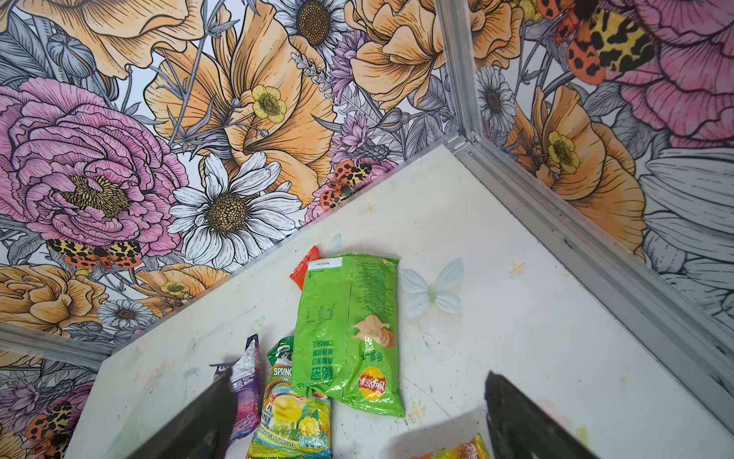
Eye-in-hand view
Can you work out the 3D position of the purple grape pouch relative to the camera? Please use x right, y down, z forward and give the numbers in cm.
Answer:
[-19.3, 20.0, 43.9]
